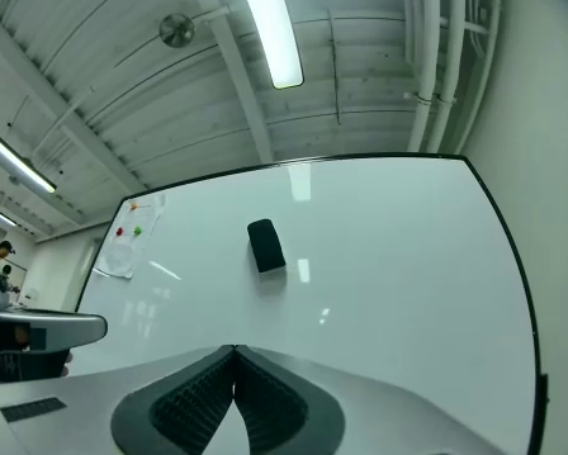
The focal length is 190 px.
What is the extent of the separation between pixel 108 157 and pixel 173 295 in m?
2.233

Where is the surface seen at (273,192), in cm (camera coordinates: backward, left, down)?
(-47.9, 2.5, -8.8)

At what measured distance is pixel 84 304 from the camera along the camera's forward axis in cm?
35.2

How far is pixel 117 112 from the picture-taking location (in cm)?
122.9

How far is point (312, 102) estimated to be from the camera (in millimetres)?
1440

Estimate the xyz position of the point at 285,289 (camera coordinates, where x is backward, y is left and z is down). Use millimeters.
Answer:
(-338, -6, 111)

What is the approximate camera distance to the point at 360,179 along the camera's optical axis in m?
0.467

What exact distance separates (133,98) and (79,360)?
1912 mm

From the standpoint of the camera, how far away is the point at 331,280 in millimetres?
339

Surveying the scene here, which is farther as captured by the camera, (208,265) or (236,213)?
(236,213)

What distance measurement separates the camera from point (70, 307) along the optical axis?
168.1 centimetres

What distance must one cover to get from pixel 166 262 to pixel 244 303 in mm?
231

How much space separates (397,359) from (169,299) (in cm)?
44.6

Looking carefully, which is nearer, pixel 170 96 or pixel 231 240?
pixel 231 240

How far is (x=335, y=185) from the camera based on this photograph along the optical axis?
1.523 ft

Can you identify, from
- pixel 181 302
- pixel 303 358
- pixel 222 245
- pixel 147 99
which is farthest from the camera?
pixel 147 99

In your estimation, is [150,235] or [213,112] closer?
[150,235]

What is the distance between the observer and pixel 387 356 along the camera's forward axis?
0.842 feet

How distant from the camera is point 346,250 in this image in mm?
369

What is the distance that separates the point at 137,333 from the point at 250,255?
31.7 cm

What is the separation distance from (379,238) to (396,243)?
33mm

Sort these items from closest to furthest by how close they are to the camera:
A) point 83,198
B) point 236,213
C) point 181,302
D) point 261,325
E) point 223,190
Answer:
point 261,325
point 181,302
point 236,213
point 223,190
point 83,198

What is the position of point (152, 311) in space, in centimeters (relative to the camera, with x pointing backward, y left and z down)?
(-33.3, 28.5, 18.5)
